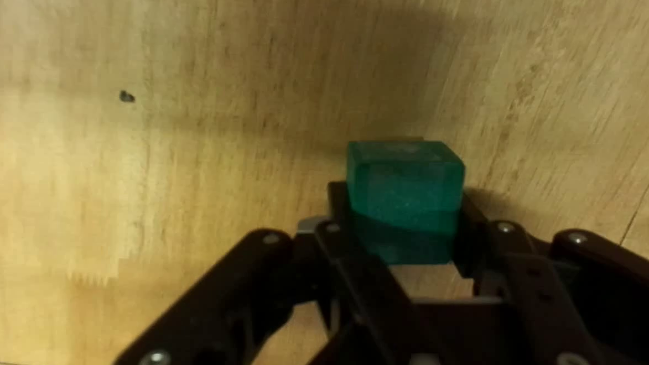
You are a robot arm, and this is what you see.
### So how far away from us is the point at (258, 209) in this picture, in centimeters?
18.2 cm

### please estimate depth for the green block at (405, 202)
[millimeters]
140 mm

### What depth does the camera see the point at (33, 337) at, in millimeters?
198 mm

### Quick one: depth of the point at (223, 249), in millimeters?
187 mm

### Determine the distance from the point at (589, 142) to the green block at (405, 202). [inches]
3.8 in

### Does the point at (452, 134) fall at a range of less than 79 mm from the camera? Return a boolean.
false

